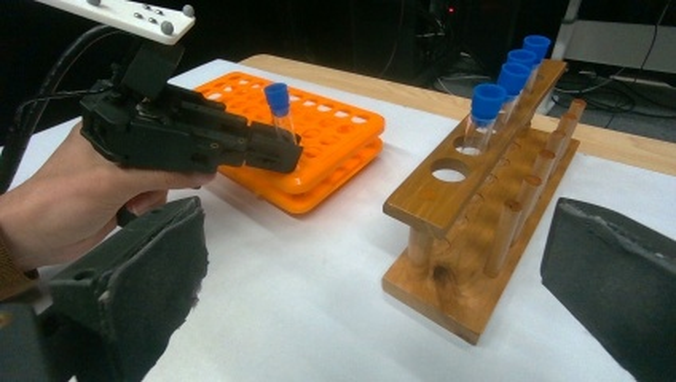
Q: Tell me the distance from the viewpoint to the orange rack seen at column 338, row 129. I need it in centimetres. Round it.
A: 32 centimetres
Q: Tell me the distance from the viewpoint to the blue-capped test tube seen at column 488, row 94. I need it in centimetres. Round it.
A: 19 centimetres
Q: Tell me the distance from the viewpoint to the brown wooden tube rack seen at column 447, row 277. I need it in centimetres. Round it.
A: 23 centimetres
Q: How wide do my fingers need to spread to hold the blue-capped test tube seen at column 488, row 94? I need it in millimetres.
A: 14 millimetres
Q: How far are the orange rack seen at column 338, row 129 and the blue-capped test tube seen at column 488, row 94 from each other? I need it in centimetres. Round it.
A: 16 centimetres
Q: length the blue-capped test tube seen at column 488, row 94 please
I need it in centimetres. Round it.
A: 4 centimetres
